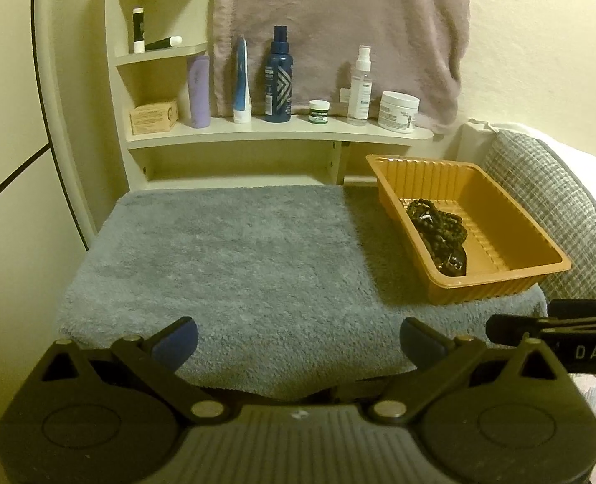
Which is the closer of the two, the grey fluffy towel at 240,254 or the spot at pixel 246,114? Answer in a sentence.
The grey fluffy towel at 240,254 is closer to the camera.
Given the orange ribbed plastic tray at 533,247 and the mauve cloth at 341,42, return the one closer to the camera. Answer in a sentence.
The orange ribbed plastic tray is in front.
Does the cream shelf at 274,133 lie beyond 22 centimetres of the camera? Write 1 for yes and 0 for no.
1
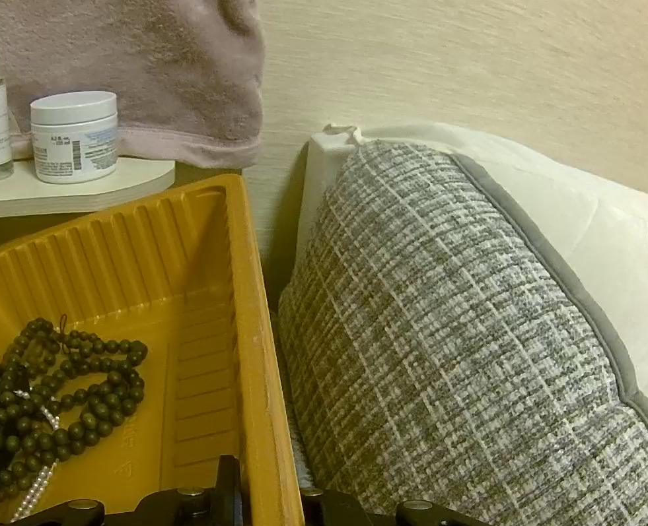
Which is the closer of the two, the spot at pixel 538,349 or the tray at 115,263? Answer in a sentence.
The spot at pixel 538,349 is closer to the camera.
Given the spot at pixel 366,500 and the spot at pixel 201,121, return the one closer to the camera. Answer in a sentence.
The spot at pixel 366,500 is in front.
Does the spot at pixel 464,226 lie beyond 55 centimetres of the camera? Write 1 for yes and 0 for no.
0
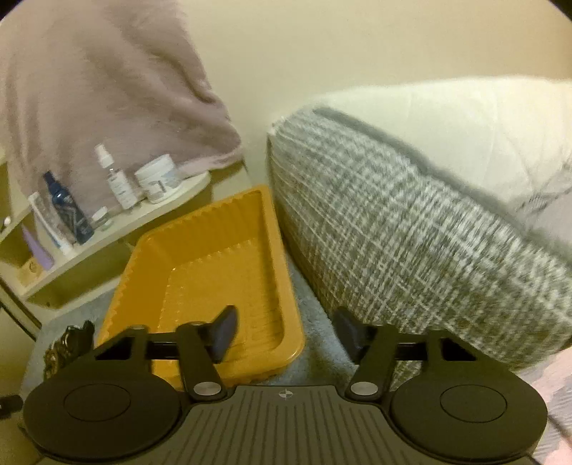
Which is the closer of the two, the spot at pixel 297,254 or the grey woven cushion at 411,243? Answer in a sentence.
The grey woven cushion at 411,243 is closer to the camera.
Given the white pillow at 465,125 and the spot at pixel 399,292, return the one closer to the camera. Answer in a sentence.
The spot at pixel 399,292 is in front.
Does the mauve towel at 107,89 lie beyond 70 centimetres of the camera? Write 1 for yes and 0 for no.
0
